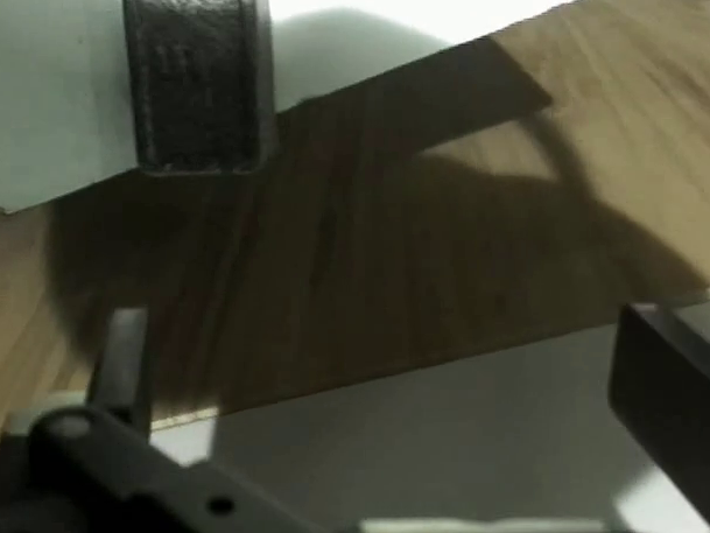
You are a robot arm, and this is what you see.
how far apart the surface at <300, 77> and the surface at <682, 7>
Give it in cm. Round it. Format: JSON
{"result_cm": 60}
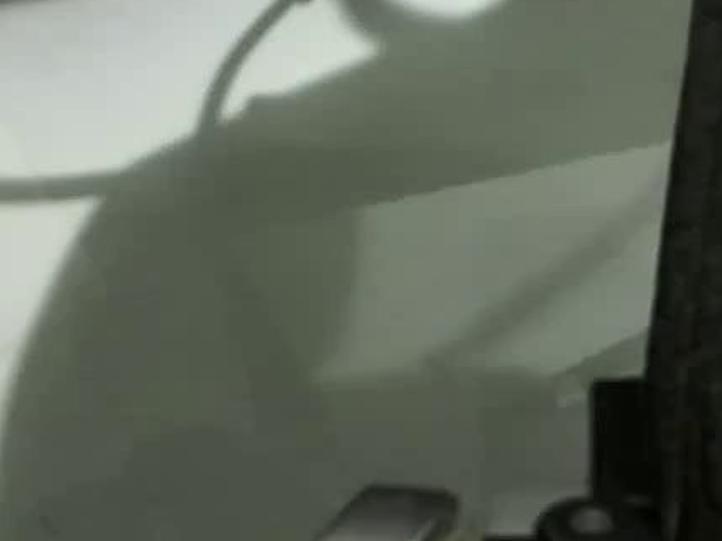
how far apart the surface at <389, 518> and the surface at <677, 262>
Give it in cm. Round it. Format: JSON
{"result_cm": 7}
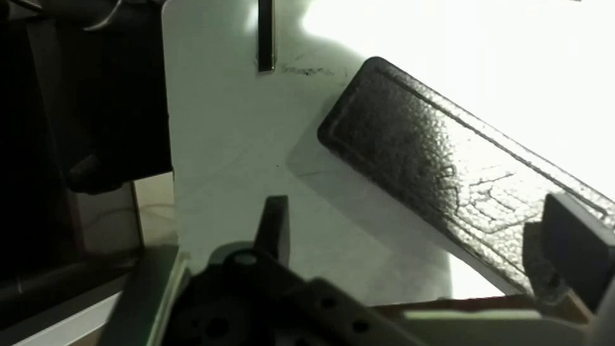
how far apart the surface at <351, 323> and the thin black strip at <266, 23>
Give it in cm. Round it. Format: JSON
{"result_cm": 22}
